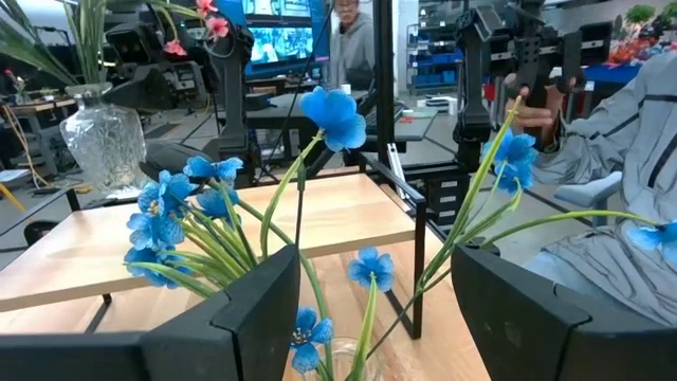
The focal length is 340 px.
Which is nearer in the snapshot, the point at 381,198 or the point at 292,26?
the point at 381,198

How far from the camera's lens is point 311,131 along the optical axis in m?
1.196

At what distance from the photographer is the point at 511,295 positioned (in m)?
0.074

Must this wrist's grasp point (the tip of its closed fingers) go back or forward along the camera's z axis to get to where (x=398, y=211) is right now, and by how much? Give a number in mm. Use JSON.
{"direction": "forward", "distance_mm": 289}

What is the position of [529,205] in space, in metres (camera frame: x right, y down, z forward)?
(1.424, 0.089, 2.578)

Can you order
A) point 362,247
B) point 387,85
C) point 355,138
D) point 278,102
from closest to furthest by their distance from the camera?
point 355,138 < point 362,247 < point 387,85 < point 278,102

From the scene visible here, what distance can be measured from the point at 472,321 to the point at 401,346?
0.341 metres

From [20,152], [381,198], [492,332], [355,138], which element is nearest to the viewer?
[492,332]

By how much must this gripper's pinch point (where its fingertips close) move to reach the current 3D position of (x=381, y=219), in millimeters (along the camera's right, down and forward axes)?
(34, 9, 272)

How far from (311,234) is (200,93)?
264 mm

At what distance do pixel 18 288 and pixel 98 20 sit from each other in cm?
31.8

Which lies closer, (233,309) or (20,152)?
(233,309)

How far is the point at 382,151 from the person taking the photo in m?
0.869

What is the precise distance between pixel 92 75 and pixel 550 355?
1.737 ft

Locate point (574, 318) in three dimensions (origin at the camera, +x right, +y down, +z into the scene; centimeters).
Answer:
(4.2, 2.2, 6.0)

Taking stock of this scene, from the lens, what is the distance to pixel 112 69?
0.443 metres

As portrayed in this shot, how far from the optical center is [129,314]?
477 millimetres

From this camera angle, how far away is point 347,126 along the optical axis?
6.71 inches

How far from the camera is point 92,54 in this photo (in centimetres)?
41.7

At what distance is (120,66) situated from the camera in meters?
0.455

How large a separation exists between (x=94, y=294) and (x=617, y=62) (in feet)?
11.793

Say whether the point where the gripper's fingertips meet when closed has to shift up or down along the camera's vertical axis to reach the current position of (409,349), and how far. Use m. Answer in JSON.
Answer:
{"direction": "down", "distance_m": 0.161}

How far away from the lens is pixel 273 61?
4.370ft

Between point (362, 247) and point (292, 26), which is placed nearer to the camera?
point (362, 247)

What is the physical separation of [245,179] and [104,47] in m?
0.431

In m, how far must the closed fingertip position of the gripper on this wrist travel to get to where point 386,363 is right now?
0.321

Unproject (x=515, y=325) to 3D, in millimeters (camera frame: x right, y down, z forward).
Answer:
(38, 28, 74)
